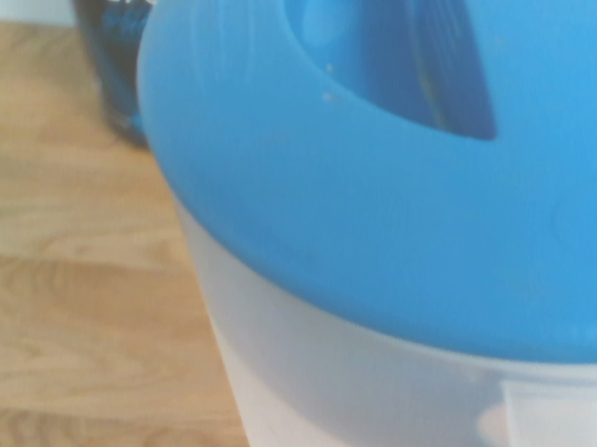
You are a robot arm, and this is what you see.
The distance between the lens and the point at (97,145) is 589 mm.
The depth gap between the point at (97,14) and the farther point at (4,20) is 190 mm.
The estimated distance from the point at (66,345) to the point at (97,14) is 186 mm.
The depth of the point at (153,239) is 532 mm.
